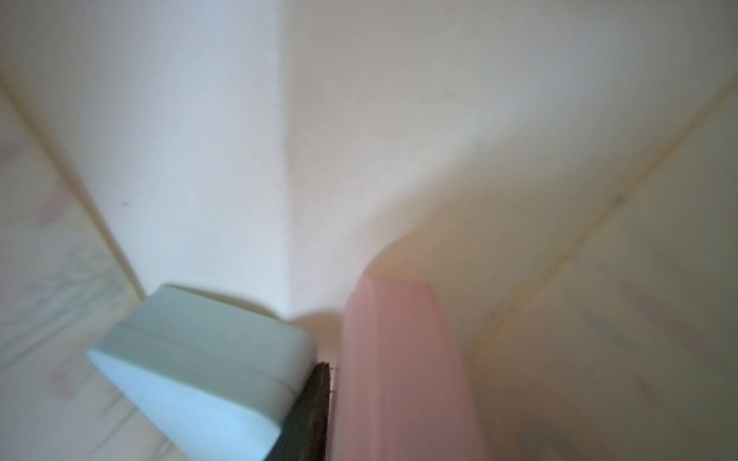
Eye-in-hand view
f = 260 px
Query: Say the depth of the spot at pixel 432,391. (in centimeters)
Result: 6.0
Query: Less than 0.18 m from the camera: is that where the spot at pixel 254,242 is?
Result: Yes
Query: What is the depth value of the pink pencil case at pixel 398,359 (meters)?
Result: 0.066
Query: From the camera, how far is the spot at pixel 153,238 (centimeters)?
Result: 8.6
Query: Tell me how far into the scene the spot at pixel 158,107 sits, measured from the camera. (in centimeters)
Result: 6.2
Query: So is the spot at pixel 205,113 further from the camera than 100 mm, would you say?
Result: No
